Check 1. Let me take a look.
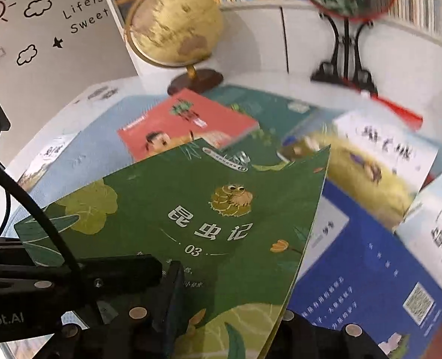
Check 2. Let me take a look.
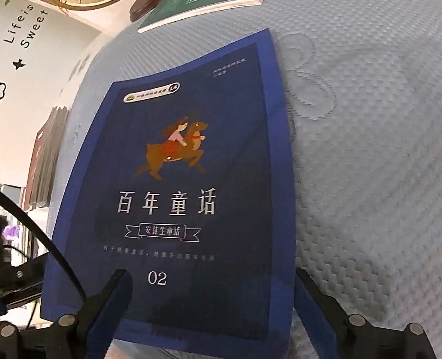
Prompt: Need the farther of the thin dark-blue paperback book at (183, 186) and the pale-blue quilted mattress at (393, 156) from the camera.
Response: The thin dark-blue paperback book is more distant.

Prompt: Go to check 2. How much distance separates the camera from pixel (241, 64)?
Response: Its depth is about 16.3 centimetres.

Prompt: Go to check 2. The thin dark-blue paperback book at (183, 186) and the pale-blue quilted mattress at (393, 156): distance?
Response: Approximately 12.7 centimetres.

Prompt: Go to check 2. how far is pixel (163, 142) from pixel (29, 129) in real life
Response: Roughly 168.6 centimetres.

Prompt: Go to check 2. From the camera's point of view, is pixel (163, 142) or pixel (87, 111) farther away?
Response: Probably pixel (87, 111).

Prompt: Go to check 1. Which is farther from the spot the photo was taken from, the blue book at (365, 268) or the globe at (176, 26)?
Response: the globe

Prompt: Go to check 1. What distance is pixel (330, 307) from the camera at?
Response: The camera is 14.7 centimetres from pixel (330, 307).

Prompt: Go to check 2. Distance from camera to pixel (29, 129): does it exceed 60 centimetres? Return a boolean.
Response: true

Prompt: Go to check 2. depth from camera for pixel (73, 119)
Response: Depth: 39.1 centimetres.

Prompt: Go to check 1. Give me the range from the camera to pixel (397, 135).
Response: 28.1 centimetres, roughly.

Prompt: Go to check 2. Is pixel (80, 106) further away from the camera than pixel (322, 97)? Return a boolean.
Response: true

